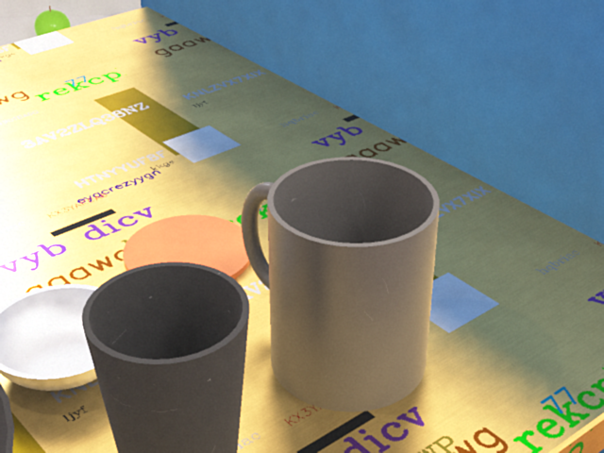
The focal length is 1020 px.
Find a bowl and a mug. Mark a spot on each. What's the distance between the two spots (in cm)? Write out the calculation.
Bowl: at (46, 339), depth ≈ 59.6 cm
Mug: at (344, 291), depth ≈ 50.7 cm
Gap across the image ≈ 17.3 cm
Depth gap = 59.6 − 50.7 = 8.9 cm
Distance = √(gap across the image² + depth gap²) = √(17.3² + 8.9²) = 19.5 cm
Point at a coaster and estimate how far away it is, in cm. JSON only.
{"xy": [189, 243], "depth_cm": 67.9}
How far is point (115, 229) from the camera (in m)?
0.70
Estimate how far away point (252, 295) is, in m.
0.64
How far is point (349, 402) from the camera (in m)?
0.55
